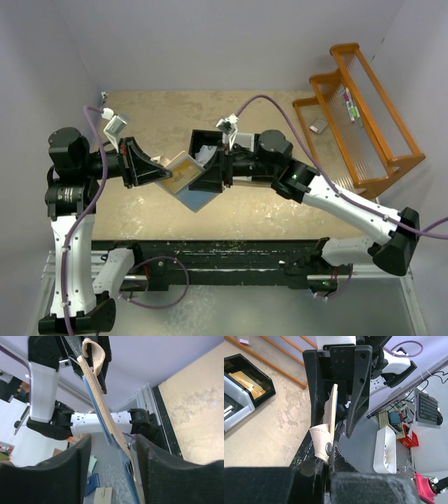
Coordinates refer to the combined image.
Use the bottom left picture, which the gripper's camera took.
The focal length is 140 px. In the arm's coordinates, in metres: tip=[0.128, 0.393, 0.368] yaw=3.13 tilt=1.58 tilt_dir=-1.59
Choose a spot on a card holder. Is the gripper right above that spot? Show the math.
Card holder: pixel (105, 415)
Where the gripper would land: (211, 491)
Error right in the image ≈ 0.027 m, after correcting for the viewing angle (in raw pixels, the point is left of the landing spot)
Error up in the image ≈ -0.010 m, after correcting for the viewing angle (in raw pixels, the point is above the landing spot)
Image right, in the arm's axes = (cos(yaw), sin(yaw)) = (cos(3.13), sin(3.13)) = (-1.000, 0.012)
Image up, in the arm's axes = (-sin(yaw), cos(yaw)) = (-0.012, -1.000)
Move = error right × image right + error up × image up = 0.027 × (-1.000, 0.012) + (-0.010) × (-0.012, -1.000) = (-0.027, 0.010) m
Target = tip + move = (0.128, 0.393) + (-0.027, 0.010) = (0.101, 0.403) m
Length of the move = √((-0.027)² + 0.010²) = 0.029 m
Lined up (within 0.02 m)? 0.029 ≥ 0.02, so no
